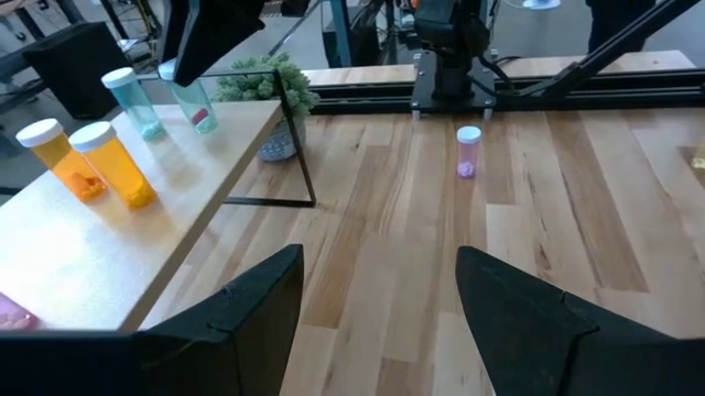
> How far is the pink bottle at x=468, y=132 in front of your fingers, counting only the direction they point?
~32.1 centimetres.
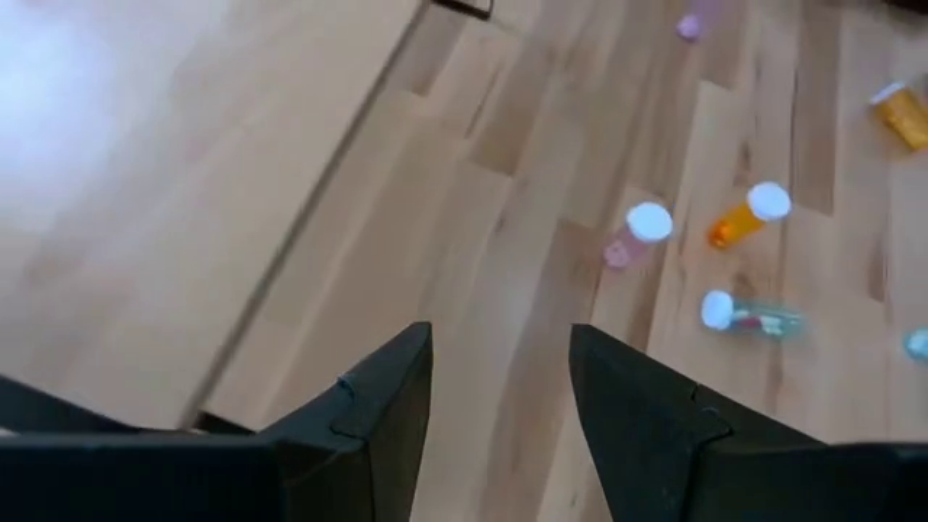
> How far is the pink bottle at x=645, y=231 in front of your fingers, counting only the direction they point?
~19.1 centimetres.
